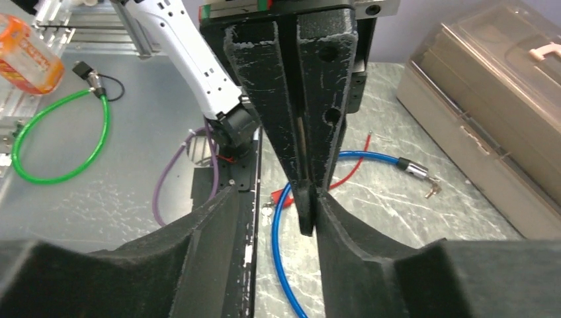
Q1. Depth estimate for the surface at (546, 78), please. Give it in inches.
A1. Approximately 17.7 inches.

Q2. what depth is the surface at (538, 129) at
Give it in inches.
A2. 17.2 inches from the camera.

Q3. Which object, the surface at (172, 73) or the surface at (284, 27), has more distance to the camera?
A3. I'd go with the surface at (172, 73).

